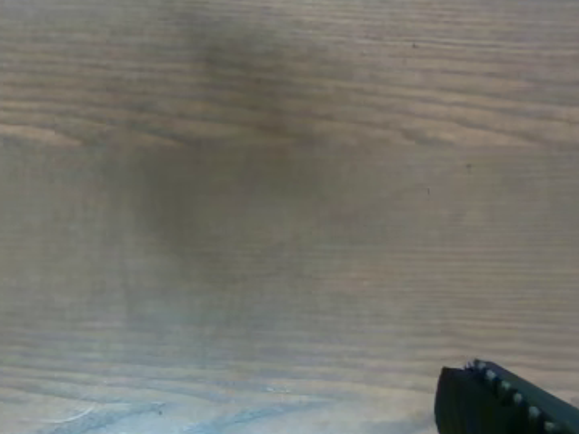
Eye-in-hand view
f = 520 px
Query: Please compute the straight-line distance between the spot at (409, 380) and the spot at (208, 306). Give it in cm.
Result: 14.3 cm
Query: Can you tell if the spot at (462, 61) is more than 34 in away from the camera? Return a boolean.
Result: False
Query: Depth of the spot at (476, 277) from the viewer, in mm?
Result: 392 mm
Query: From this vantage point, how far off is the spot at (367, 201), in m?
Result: 0.394 m
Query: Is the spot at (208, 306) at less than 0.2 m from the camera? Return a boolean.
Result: False
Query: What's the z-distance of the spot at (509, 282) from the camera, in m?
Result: 0.395 m
